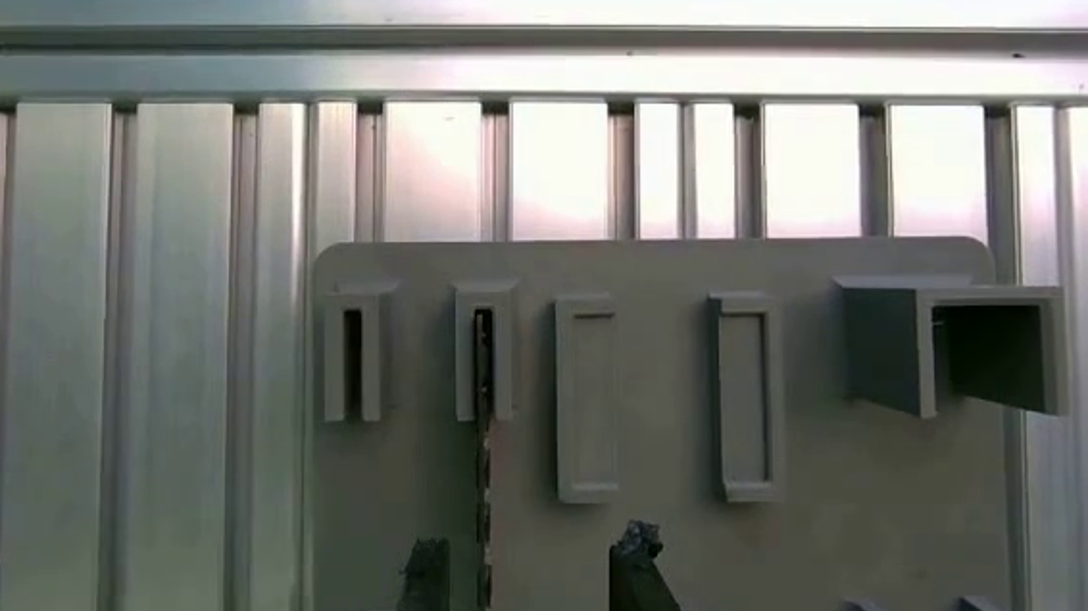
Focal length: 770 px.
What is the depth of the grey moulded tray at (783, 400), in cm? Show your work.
Real span ≈ 20.9 cm
Opposite edges: (312, 464), (1004, 461)
Span in the image = √((1004 - 312)² + (464 - 461)²) = 692 px
Depth = focal length × real span / span in the image = 770 × 20.9 / 692 = 23.3 cm
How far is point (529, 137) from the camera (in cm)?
23.9
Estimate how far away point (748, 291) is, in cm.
23.0
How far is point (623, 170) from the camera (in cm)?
24.1
